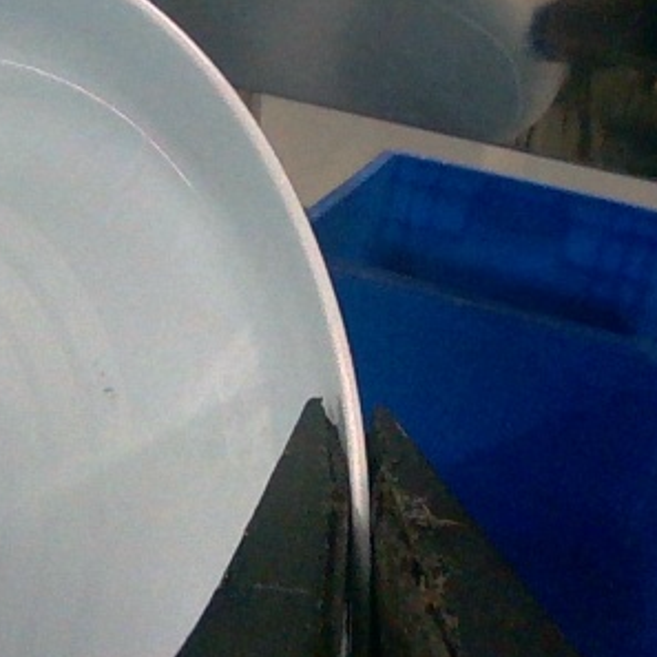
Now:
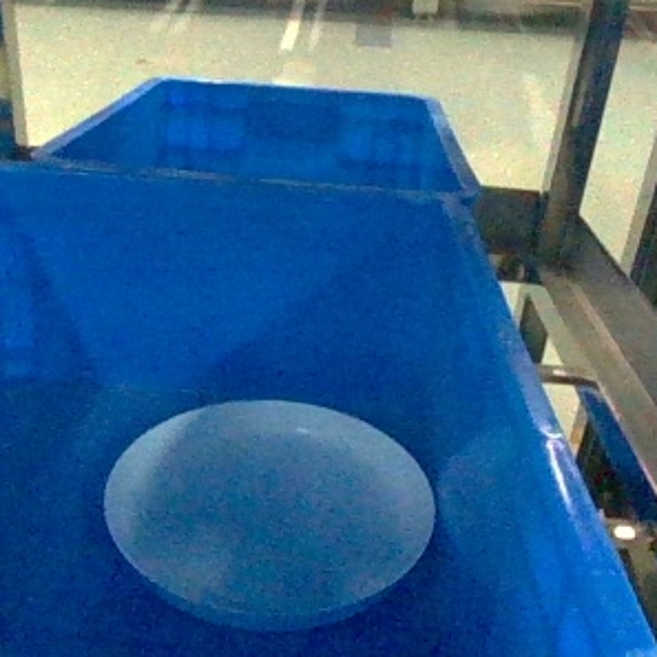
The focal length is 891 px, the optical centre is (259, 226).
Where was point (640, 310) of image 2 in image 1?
out of view
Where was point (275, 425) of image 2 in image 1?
hidden
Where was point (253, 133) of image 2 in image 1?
[476, 220]
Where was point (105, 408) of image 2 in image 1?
hidden
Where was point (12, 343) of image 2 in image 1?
hidden
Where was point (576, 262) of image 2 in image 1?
out of view
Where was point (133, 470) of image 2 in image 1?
hidden
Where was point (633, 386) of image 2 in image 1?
out of view
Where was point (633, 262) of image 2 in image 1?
out of view
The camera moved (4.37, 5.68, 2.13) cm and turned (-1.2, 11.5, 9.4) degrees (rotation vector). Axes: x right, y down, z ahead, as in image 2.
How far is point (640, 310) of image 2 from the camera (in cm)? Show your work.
In image 1: out of view, so can't triangulate
Depth by eye ≈ 80.0 cm
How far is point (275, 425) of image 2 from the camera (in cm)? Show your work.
In image 1: hidden, so can't triangulate
Depth by eye ≈ 58.0 cm
